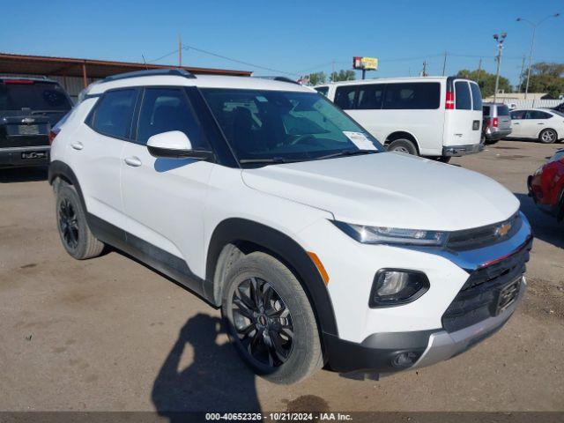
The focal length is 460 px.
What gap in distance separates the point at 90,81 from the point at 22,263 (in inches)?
1120

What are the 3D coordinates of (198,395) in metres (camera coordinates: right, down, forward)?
(-0.49, 1.08, 2.69)

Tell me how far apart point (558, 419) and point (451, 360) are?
676 mm

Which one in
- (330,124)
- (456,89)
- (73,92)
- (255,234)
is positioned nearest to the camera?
(255,234)

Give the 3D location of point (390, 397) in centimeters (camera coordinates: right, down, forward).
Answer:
(65, 110, 272)

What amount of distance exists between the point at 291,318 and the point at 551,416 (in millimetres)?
1550

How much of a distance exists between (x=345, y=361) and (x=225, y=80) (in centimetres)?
223

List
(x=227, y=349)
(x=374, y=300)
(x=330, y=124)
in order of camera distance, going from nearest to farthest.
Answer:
(x=374, y=300), (x=227, y=349), (x=330, y=124)

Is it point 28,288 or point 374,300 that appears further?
point 28,288

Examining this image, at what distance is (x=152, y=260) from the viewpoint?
3.55 metres

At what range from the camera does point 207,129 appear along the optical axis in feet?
9.89

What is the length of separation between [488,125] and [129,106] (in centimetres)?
1663

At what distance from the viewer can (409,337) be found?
219 centimetres

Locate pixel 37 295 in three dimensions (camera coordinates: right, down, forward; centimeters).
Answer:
(-213, 73, 399)

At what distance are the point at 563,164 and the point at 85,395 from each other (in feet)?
17.9

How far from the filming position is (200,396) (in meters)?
2.68

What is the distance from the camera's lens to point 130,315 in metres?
3.64

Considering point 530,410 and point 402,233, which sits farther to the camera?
point 530,410

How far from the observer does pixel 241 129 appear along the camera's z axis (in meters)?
3.11

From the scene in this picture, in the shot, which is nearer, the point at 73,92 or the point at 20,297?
the point at 20,297

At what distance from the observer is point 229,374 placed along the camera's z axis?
2.89 m

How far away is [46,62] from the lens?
1997 cm

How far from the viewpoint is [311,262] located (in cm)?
229
